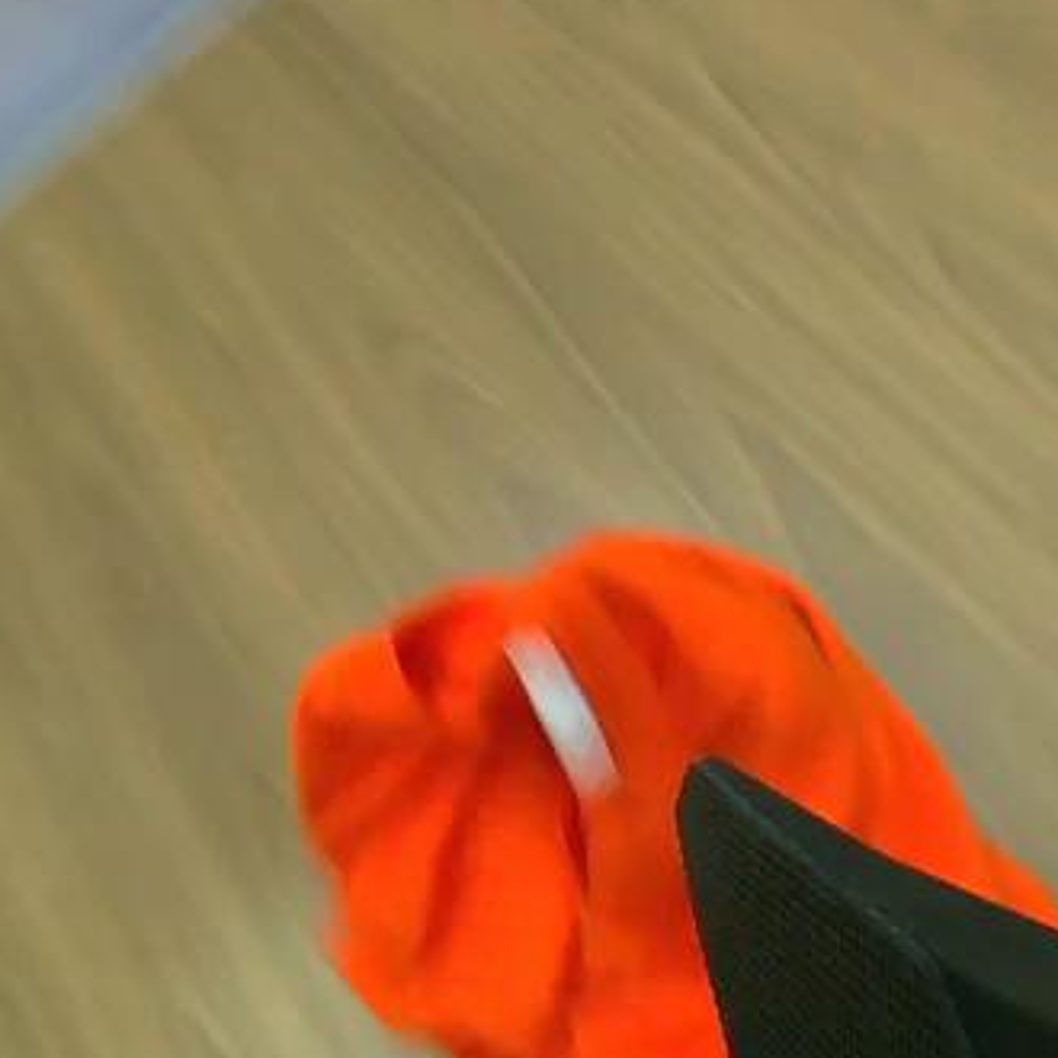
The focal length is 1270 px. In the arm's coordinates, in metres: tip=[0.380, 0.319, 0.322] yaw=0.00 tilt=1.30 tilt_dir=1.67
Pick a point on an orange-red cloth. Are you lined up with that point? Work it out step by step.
Orange-red cloth: at (517, 931)
Spot straight below the gripper: (656, 1025)
Error right in the image ≈ -0.041 m
Error up in the image ≈ 0.031 m
Image right, in the arm's axes = (cos(yaw), sin(yaw)) = (cos(0.00), sin(0.00)) = (1.000, 0.000)
Image up, in the arm's axes = (-sin(yaw), cos(yaw)) = (0.000, 1.000)
Move = error right · image right + error up · image up = -0.041 · (1.000, 0.000) + 0.031 · (0.000, 1.000) = (-0.041, 0.031) m
Target = tip + move = (0.380, 0.319) + (-0.041, 0.031) = (0.339, 0.350) m
Length of the move = √((-0.041)² + 0.031²) = 0.051 m
Lined up (within 0.02 m)? 0.051 ≥ 0.02, so no
